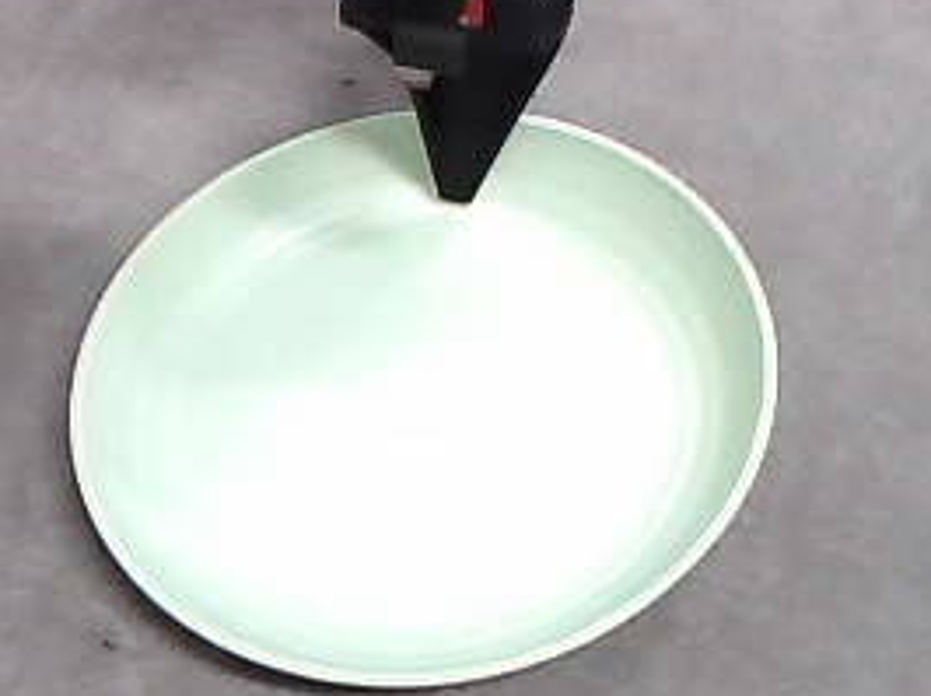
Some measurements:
Could you tell me the width of the pale green plate at (397, 435)? Round it. Answer in a sentence.
For the pale green plate at (397, 435), the width is 20 cm.
distance from camera to the pale green plate at (397, 435)? Round it. Answer in a sentence.
In this image, the depth of the pale green plate at (397, 435) is roughly 46 cm.
